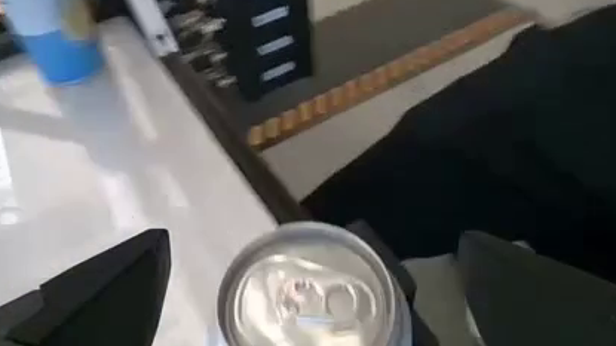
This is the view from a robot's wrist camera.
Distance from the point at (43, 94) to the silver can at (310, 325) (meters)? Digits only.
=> 0.404
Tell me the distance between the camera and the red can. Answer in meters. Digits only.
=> Not in frame.
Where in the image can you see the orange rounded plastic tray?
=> Not visible.
